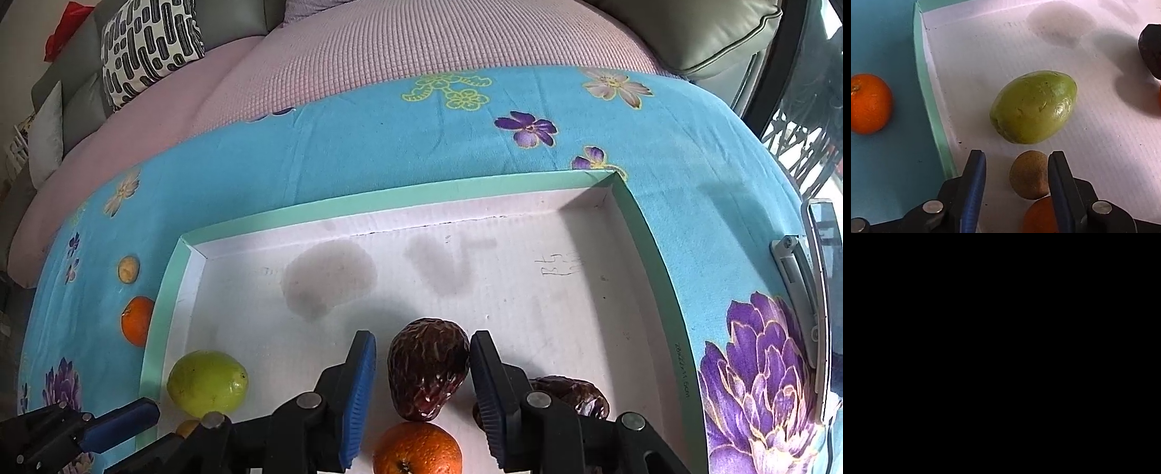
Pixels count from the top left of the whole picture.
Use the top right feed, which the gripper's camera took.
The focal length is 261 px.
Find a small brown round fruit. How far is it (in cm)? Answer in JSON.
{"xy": [1030, 174], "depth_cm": 12.9}
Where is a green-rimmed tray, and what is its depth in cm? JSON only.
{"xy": [921, 61], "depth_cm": 14.8}
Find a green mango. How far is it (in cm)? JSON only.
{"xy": [1033, 106], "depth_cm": 13.2}
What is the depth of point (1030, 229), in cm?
11.5
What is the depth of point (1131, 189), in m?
0.150
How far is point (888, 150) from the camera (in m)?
0.149
